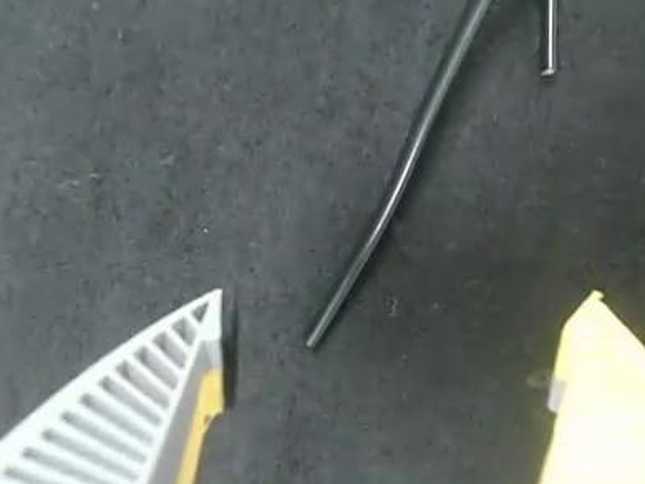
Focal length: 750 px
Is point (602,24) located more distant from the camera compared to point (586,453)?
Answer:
yes
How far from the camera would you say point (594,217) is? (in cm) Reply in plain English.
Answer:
18.3 centimeters from the camera.
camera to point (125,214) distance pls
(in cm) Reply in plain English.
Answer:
Roughly 16.9 centimeters.
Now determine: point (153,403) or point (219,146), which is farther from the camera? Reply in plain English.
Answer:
Point (219,146) is farther.
